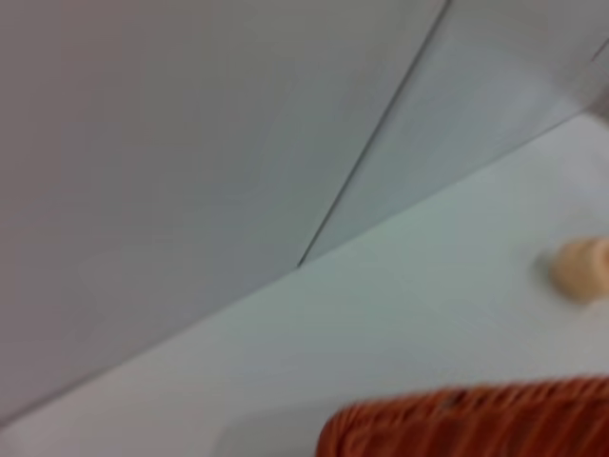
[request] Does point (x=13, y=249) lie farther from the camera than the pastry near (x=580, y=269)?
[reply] no
